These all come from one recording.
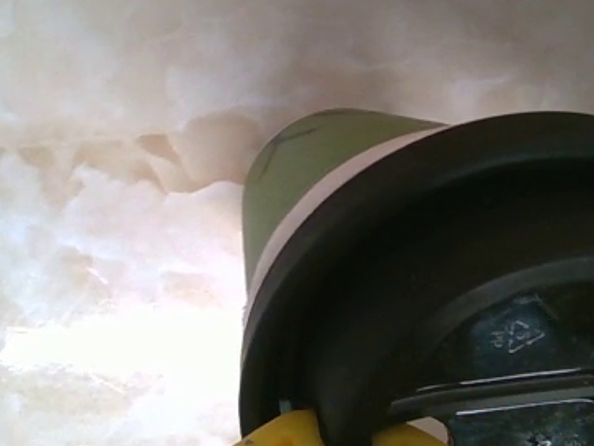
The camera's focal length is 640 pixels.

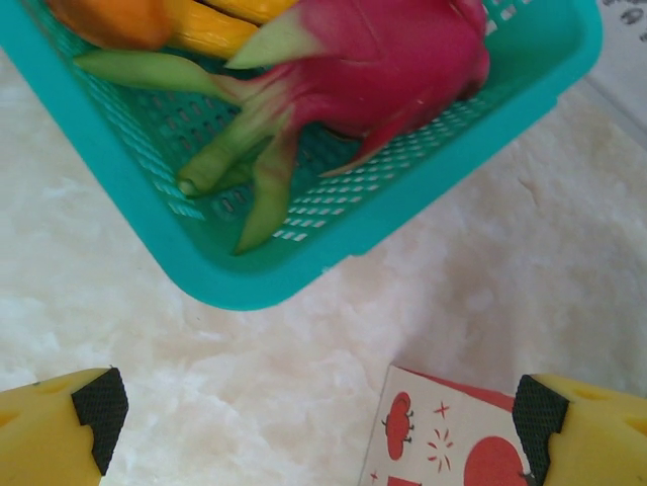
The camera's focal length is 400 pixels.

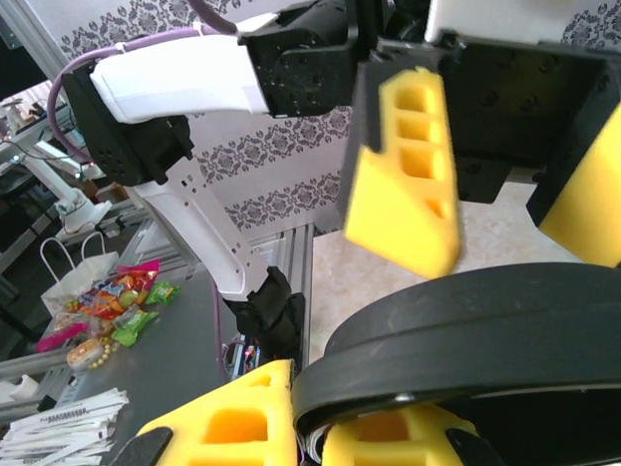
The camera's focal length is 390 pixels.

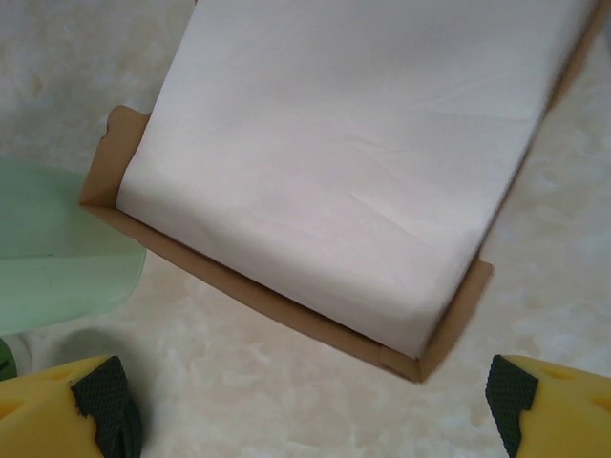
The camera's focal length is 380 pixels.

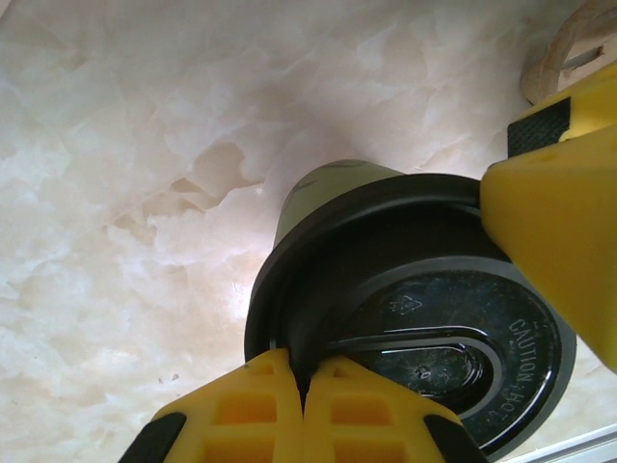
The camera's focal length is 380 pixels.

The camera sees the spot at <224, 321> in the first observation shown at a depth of 238 millimetres.
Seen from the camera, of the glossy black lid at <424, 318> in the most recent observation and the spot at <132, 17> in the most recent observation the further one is the spot at <132, 17> in the most recent observation.
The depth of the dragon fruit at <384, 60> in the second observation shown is 186 millimetres.
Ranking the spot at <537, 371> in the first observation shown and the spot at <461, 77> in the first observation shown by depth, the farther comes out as the spot at <461, 77> in the first observation shown.
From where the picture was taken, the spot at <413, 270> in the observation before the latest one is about 193 millimetres away.
